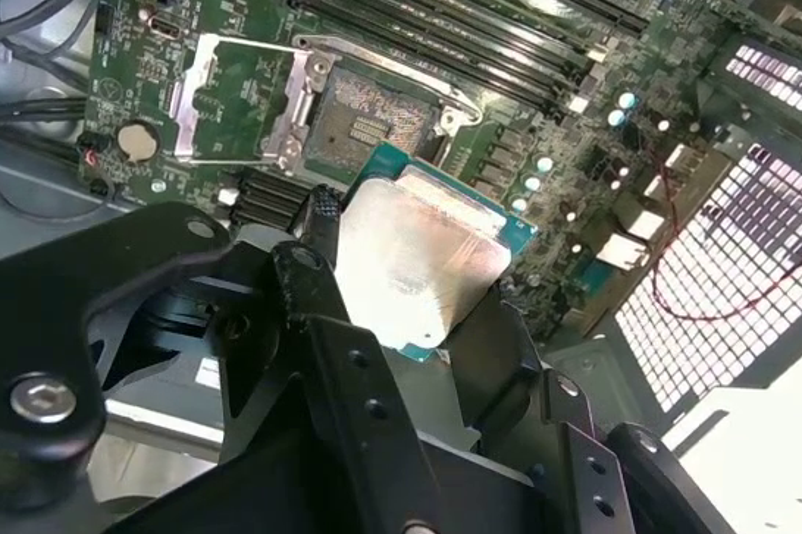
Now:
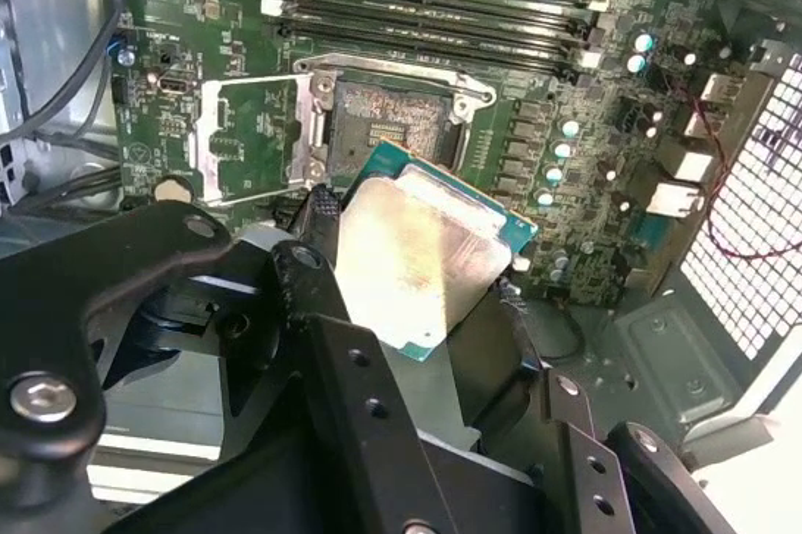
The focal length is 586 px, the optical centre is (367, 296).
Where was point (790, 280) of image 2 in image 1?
[714, 346]
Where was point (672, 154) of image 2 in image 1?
[628, 209]
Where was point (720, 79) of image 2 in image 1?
[685, 151]
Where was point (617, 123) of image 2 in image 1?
[587, 170]
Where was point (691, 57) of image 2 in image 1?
[664, 124]
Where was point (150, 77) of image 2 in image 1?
[141, 13]
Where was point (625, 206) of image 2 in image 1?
[576, 248]
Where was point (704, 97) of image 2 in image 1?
[668, 164]
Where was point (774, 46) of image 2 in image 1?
[738, 132]
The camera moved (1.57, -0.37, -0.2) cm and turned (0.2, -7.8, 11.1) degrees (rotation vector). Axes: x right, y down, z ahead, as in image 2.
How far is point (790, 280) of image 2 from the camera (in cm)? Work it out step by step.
Match in image 1: (714, 346)
Lens distortion: small
Corrected for the turn = (714, 346) rotated by (-0.2, 7.8, -11.1) degrees = (835, 270)
Shift in x = 835 - 790 = 45 px
Pixels from centre = 835 - 367 = 468 px
Depth = (focal length × move right - pixels from centre × move ahead) / shift = (586 × 1.57 - 468 × (-0.2)) / 45 = (920.02 - (-93.6)) / 45 = 1013.62 / 45 = 22.5 cm
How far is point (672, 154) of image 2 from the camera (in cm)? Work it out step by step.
Match in image 1: (628, 209)
Lens distortion: small
Corrected for the turn = (628, 209) rotated by (-0.2, 7.8, -11.1) degrees = (706, 145)
Shift in x = 706 - 672 = 34 px
Pixels from centre = 706 - 367 = 339 px
Depth = (focal length × move right - pixels from centre × move ahead) / shift = (586 × 1.57 - 339 × (-0.2)) / 34 = (920.02 - (-67.8)) / 34 = 987.82 / 34 = 29.1 cm
